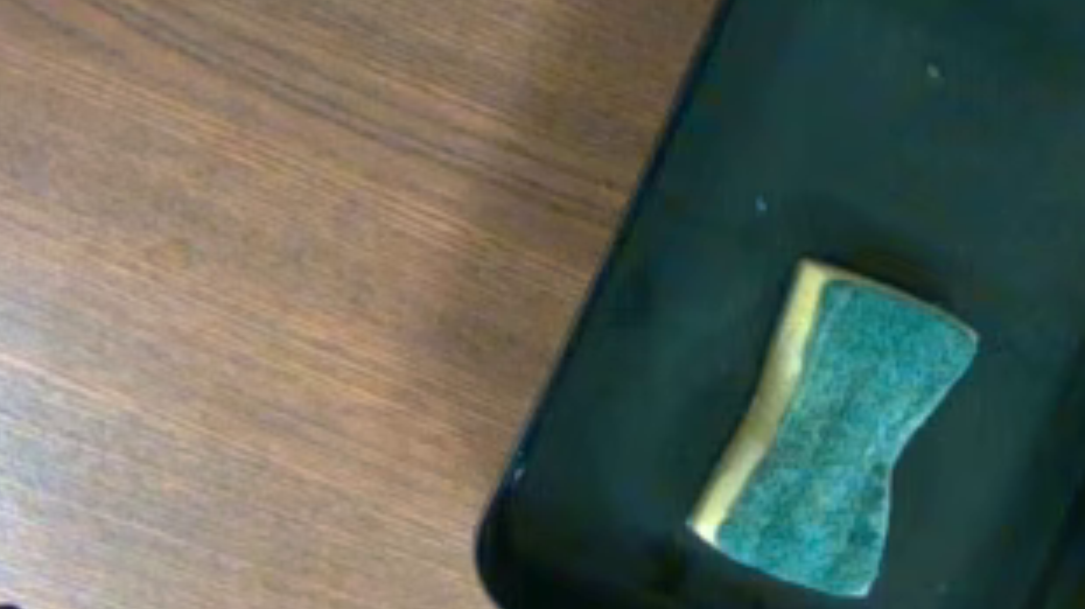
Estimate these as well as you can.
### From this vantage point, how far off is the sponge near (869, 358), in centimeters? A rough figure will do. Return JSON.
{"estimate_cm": 34}

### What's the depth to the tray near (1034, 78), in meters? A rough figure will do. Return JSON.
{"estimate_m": 0.36}

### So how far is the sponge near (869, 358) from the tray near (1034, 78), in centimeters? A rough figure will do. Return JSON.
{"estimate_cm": 11}

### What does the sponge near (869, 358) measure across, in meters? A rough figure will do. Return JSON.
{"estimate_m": 0.05}

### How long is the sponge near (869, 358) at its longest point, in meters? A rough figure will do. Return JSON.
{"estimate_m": 0.09}

